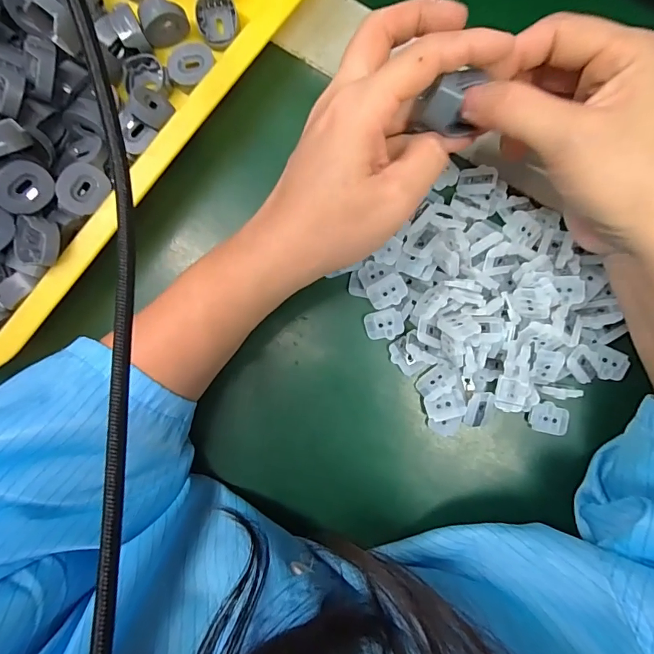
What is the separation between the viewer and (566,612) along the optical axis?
19.9 cm

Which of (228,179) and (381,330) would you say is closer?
(381,330)

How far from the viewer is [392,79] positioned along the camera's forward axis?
165 millimetres

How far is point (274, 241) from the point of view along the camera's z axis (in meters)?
0.18

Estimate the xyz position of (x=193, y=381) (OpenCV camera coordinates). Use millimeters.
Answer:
(-67, 26, 208)

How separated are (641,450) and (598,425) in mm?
33

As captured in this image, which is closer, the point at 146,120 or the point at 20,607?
the point at 20,607

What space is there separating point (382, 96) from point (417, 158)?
2.9 centimetres

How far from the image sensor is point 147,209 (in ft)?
0.80

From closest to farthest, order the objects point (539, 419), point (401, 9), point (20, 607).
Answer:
point (20, 607) < point (401, 9) < point (539, 419)

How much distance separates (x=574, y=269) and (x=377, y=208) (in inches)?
5.40

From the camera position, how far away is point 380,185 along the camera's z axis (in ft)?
0.56

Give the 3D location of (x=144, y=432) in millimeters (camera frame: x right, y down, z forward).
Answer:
(-86, 49, 197)

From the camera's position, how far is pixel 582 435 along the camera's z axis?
0.25 m

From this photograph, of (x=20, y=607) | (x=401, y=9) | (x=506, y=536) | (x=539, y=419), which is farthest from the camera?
(x=539, y=419)

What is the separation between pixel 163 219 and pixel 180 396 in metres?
0.12

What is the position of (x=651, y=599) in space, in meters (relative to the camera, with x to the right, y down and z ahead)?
(0.129, 0.108, 0.179)

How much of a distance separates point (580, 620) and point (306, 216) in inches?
8.33

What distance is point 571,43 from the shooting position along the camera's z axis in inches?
7.06

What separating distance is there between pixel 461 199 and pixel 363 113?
10.0 cm

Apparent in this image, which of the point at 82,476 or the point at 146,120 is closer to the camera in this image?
the point at 82,476

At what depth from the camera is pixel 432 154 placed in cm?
18.3

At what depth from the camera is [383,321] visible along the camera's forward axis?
0.806ft
